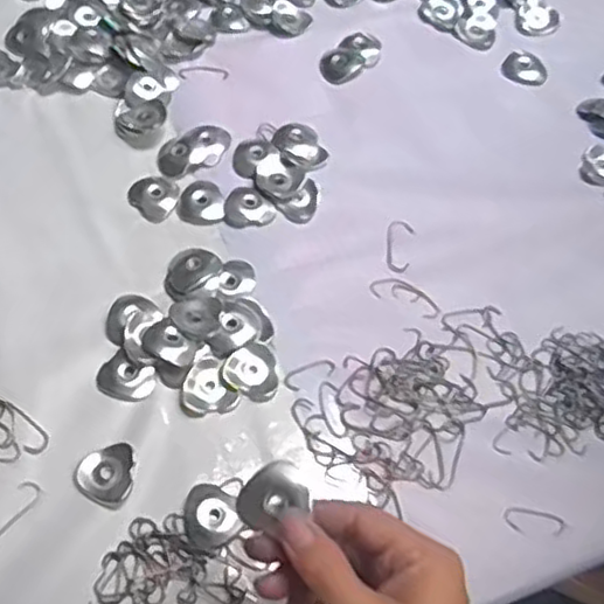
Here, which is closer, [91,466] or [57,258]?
[91,466]

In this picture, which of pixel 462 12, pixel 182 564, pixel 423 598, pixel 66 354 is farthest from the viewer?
pixel 462 12

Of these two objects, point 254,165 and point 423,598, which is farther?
point 254,165

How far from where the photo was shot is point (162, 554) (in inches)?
17.22

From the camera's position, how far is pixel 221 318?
499 mm

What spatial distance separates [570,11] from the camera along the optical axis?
696mm

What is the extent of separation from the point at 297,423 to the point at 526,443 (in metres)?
0.142

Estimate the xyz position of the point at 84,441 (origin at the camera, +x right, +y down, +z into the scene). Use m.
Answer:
(-0.132, 0.084, 0.461)

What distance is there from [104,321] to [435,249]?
237 mm

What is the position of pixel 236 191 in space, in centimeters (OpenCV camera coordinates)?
(-4.8, -8.1, 55.6)

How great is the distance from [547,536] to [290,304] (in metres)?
0.208

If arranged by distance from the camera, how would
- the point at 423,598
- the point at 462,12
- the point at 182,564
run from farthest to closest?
the point at 462,12 > the point at 182,564 > the point at 423,598

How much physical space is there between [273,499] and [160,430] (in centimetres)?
13.5

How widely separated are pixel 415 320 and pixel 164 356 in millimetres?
170

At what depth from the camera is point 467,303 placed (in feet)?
1.773

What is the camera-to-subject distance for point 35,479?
17.64 inches

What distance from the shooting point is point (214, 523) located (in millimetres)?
445

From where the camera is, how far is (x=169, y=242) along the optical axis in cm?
53.7

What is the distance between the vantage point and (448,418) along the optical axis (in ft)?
1.625

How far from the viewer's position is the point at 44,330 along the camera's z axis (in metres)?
0.492

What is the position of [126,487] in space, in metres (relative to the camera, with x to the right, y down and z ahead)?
(-0.103, 0.109, 0.449)

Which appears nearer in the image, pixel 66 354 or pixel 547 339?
pixel 66 354

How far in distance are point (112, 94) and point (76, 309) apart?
190 mm
